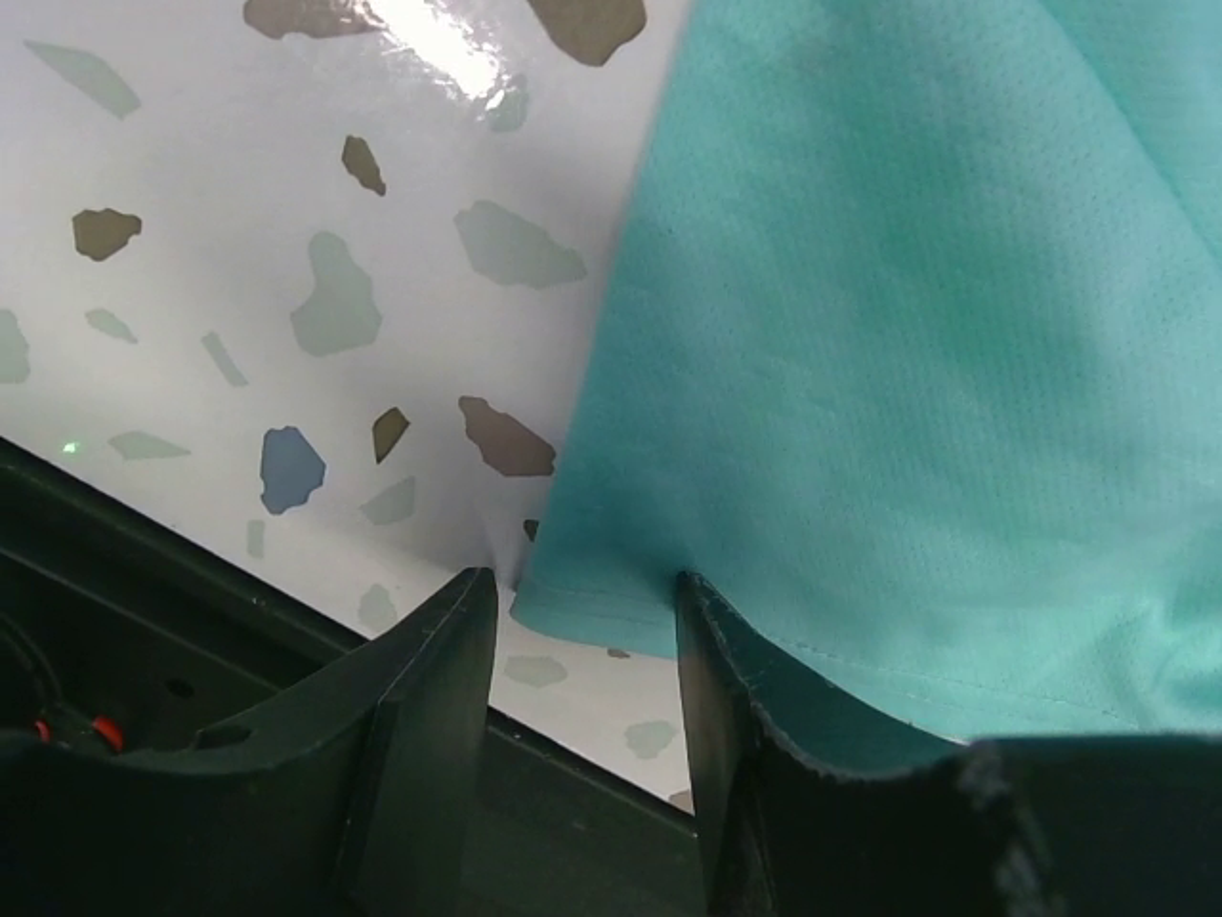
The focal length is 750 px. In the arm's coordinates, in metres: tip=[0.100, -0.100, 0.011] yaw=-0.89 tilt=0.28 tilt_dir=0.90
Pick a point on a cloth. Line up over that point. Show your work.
Cloth: at (902, 396)
Where the gripper would land: (584, 572)
Error right in the picture ≈ 0.054 m
Error up in the picture ≈ 0.043 m
Picture right, in the arm's axes = (cos(yaw), sin(yaw)) = (cos(-0.89), sin(-0.89)) = (0.629, -0.777)
Picture up, in the arm's axes = (-sin(yaw), cos(yaw)) = (0.777, 0.629)
Move = error right × picture right + error up × picture up = 0.054 × (0.629, -0.777) + 0.043 × (0.777, 0.629) = (0.067, -0.015) m
New position = tip + move = (0.100, -0.100) + (0.067, -0.015) = (0.167, -0.115) m
Length of the move = √(0.067² + (-0.015)²) = 0.069 m
Already lined up (within 0.02 m)? 0.069 ≥ 0.02, so no
